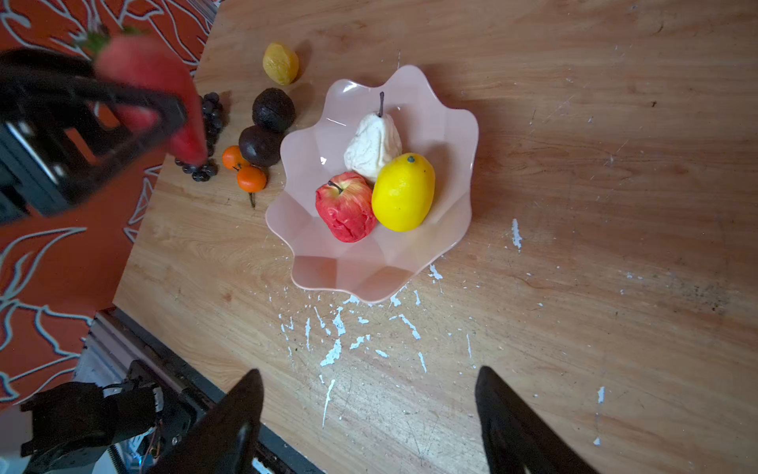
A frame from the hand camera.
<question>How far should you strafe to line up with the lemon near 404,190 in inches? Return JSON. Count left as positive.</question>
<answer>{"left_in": -1.3}</answer>
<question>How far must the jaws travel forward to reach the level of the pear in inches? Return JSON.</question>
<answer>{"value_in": 8.8}</answer>
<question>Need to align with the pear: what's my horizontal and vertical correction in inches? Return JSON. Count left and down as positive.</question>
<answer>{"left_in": -0.4, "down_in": -1.4}</answer>
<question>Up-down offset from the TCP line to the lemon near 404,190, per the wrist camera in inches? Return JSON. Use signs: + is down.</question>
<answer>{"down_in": -0.3}</answer>
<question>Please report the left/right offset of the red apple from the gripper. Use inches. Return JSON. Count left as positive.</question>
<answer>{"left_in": 1.0}</answer>
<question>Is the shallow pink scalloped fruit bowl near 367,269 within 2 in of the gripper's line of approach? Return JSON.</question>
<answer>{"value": false}</answer>
